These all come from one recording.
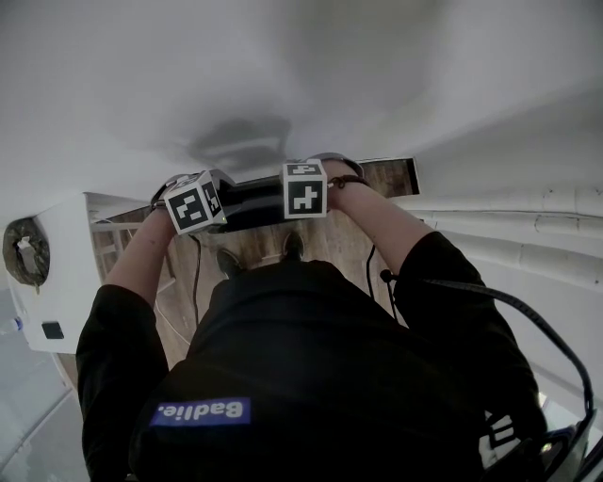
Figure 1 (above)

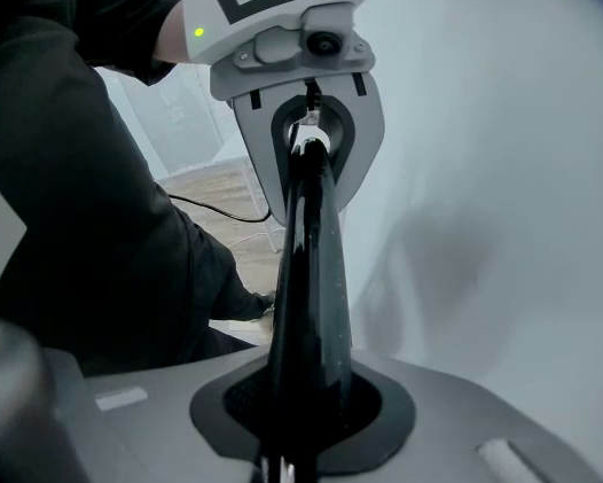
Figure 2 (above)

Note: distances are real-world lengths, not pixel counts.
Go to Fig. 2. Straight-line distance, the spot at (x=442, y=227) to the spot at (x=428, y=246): four centimetres.
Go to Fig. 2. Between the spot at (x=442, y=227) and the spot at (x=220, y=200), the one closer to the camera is the spot at (x=442, y=227).
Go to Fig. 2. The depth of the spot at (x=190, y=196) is two hundred two centimetres.
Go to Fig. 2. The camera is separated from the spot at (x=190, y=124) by one hundred ninety-two centimetres.
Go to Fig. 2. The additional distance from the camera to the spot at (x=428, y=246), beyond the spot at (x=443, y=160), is five centimetres.
